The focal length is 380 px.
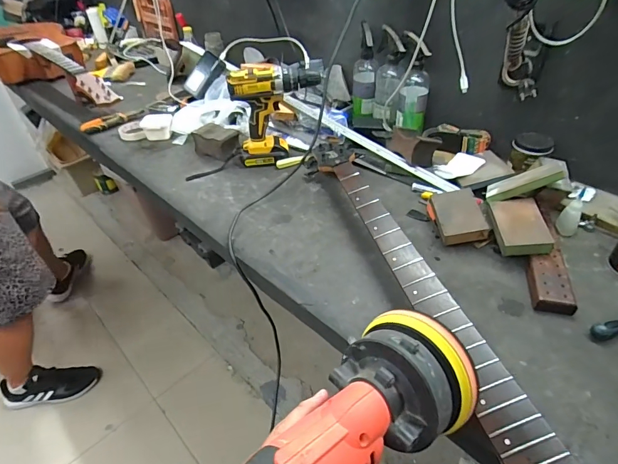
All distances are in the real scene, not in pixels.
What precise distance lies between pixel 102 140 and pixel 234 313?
2.572 feet

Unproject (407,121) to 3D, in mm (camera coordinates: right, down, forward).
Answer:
(231, -259, 882)

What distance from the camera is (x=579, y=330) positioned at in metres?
0.506

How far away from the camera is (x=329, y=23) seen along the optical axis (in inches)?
40.20

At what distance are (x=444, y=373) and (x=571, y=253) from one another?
445mm

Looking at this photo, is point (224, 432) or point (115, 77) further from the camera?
point (115, 77)

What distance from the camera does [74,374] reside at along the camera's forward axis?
1262 mm

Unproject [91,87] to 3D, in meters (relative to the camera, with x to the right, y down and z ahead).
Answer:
(-0.645, -0.429, 1.114)

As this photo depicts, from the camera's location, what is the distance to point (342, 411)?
0.291 meters

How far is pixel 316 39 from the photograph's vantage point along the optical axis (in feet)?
3.514

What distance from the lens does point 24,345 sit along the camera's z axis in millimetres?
1129

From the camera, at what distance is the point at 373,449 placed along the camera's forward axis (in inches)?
11.52

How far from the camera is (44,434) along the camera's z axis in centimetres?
114.9

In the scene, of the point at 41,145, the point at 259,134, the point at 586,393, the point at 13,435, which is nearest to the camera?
the point at 586,393

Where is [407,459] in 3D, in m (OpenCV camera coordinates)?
(0.274, 0.631, 1.043)

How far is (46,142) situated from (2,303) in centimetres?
138.3

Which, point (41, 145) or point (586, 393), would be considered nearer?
point (586, 393)

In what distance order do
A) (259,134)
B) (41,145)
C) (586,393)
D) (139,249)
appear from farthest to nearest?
(41,145), (139,249), (259,134), (586,393)

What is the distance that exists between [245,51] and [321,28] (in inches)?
14.27

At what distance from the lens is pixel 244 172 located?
33.95 inches

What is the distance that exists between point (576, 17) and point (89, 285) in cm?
186.6

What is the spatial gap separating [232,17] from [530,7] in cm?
105.4

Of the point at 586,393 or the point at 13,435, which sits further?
the point at 13,435
